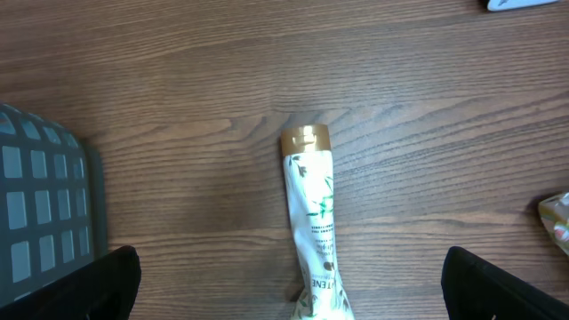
- Relative to the gripper's current aim, how far over and up or down is the tube at (323, 303)?
- Depth aside, aligning with the tube at (323, 303) needs a move of 3.3 centimeters right and 15.0 centimeters down.
- Forward distance along the tool axis, fingertips to the tube at (323, 303)?
- Depth-wise, along the approach, the tube at (323, 303) lies in front of the fingers by 10.0 centimeters.
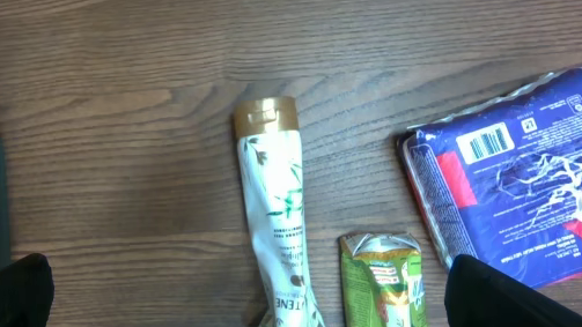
- Forward distance along the tool axis, fingertips to the gold cap?
- Depth-wise, along the approach, the gold cap lies in front of the fingers by 17.8 centimeters.
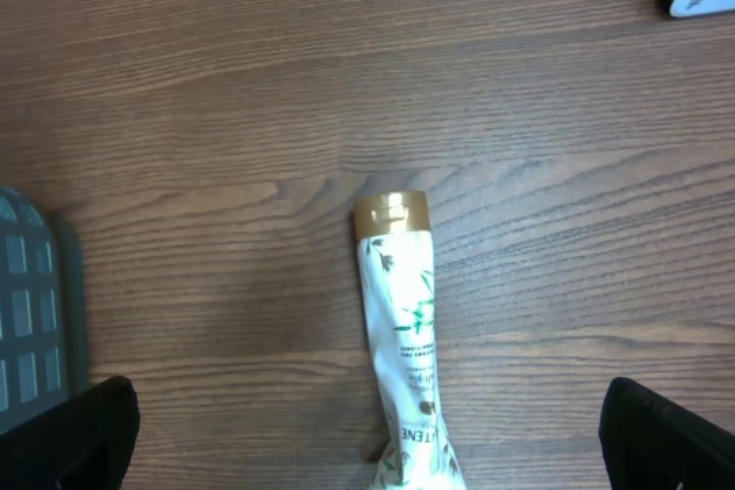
- Forward distance along the tool axis, fingertips to the tube at (418, 464)?
- Depth-wise, along the approach, the tube at (418, 464) lies in front of the fingers by 10.0 centimeters.
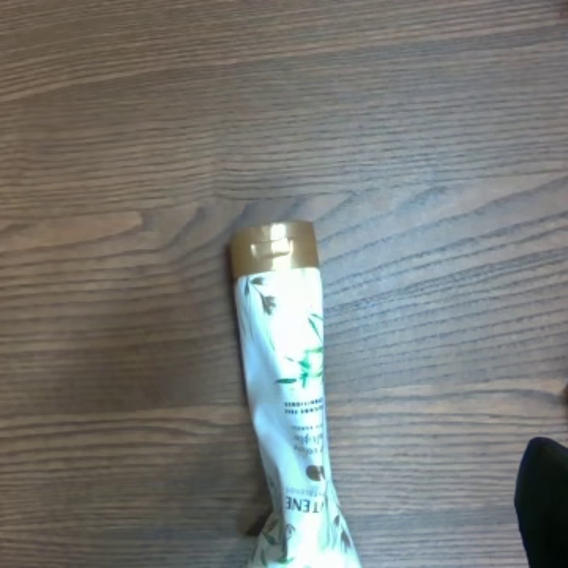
- Forward distance along the tool axis, fingertips to the tube?
- Depth-wise, along the approach, the tube lies in front of the fingers by 10.0 centimeters.
